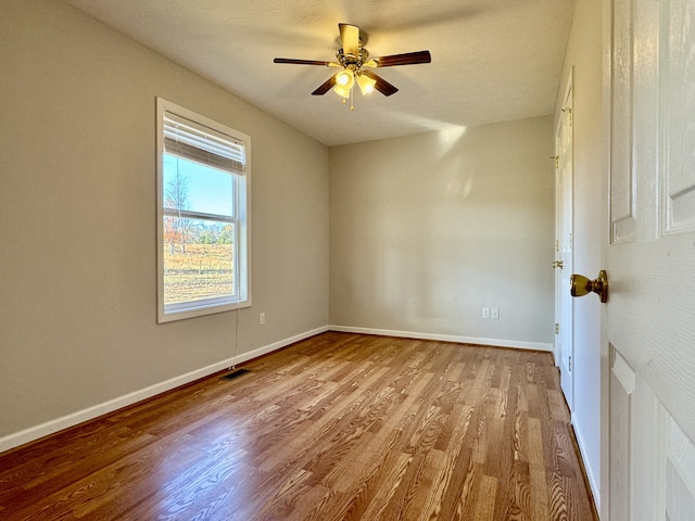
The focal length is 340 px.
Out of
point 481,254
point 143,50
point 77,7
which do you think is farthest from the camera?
point 481,254

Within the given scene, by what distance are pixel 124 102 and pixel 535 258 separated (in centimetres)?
397

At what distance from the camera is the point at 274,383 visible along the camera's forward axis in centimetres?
280

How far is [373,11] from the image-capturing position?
2.11m

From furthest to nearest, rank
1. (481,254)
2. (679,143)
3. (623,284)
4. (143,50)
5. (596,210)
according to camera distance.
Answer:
(481,254) > (143,50) > (596,210) > (623,284) > (679,143)

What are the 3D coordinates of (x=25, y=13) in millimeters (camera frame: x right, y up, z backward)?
(-1769, 1357, -1881)

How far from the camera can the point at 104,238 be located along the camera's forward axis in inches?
88.2

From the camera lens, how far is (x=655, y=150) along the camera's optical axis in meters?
0.48

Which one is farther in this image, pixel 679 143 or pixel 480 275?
pixel 480 275

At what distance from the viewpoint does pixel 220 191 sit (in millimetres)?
3162

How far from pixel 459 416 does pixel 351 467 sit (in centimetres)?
89

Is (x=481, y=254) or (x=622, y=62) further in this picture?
(x=481, y=254)

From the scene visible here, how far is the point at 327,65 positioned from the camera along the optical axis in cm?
228

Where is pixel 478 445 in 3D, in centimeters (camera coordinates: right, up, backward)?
(72, -101, -187)

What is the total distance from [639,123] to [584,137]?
4.83 ft

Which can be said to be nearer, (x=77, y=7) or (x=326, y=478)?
(x=326, y=478)

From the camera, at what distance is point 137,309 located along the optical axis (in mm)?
2430

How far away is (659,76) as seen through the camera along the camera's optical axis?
1.53 feet

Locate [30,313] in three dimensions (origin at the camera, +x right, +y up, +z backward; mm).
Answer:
(-1763, -293, -1906)

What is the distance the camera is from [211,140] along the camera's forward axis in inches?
118

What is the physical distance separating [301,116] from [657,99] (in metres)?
3.66

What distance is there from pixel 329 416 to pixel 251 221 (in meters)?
2.04

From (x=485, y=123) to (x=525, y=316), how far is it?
87.0 inches
